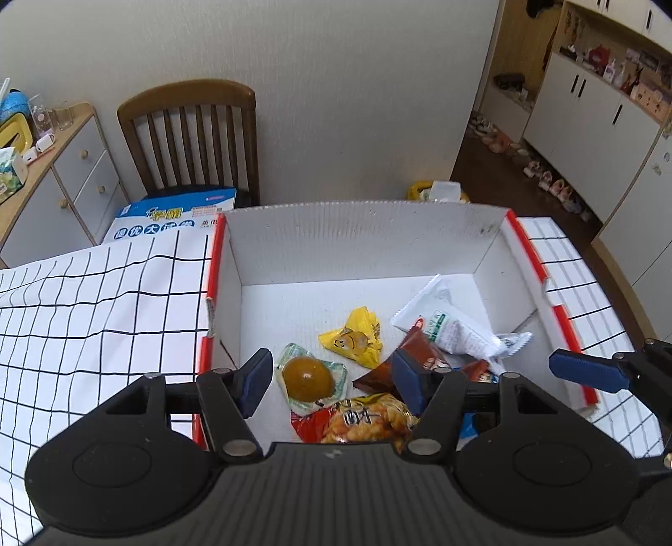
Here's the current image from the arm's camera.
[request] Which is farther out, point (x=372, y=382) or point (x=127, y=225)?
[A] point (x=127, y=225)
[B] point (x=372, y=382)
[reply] [A]
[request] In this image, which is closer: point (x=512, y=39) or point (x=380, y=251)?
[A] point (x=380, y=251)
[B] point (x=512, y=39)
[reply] [A]
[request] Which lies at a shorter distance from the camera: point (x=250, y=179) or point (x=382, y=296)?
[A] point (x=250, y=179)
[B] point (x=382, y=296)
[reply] [B]
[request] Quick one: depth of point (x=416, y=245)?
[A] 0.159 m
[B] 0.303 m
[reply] [B]
